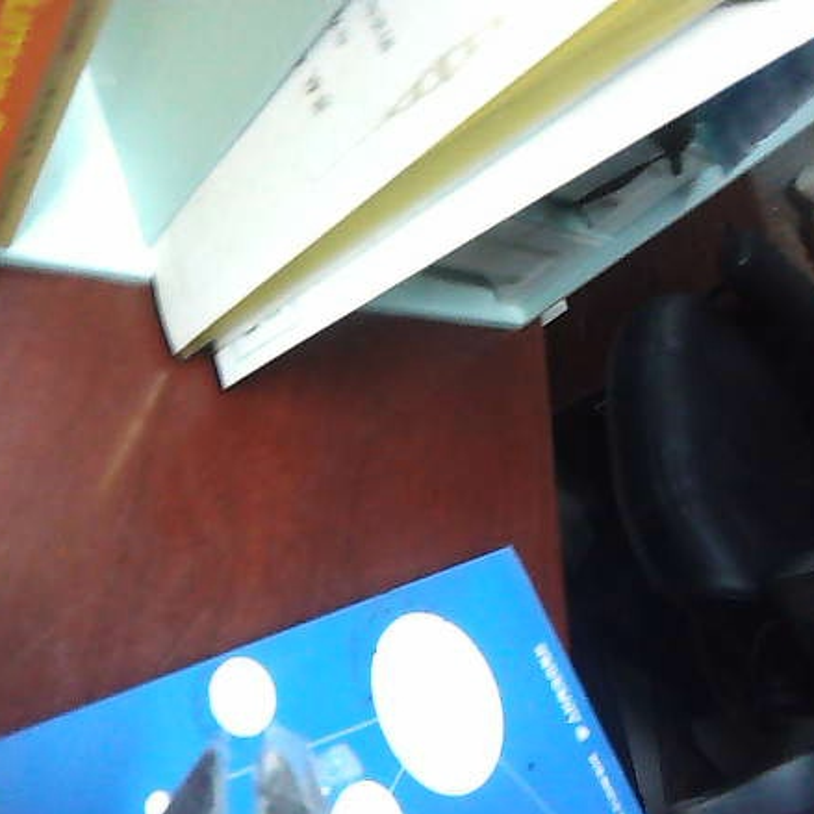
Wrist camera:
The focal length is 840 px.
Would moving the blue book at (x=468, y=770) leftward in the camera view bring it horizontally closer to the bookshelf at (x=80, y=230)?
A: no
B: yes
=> B
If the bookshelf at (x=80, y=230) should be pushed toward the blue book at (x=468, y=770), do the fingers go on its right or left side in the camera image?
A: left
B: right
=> A
